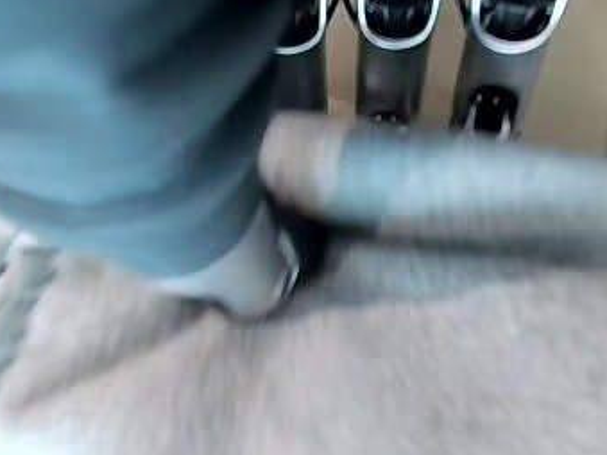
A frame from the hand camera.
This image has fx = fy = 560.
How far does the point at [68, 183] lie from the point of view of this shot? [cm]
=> 6.6 cm
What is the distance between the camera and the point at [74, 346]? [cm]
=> 10.1 cm
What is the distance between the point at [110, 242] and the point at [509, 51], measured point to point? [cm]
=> 7.9 cm
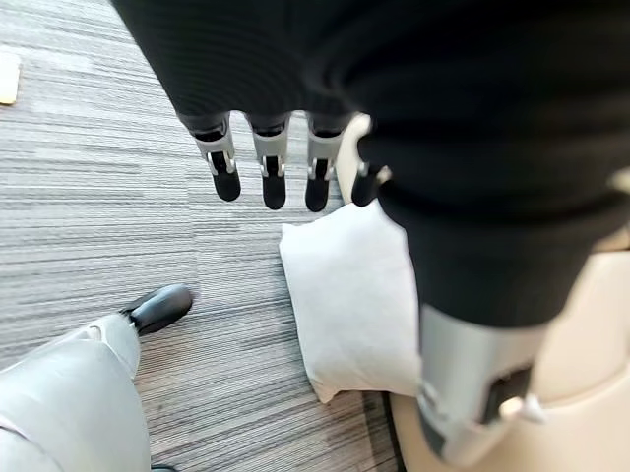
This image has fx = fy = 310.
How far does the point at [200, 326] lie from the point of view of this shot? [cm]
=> 64.4 cm
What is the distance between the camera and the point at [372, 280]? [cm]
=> 52.3 cm
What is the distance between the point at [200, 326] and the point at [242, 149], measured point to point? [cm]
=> 43.9 cm
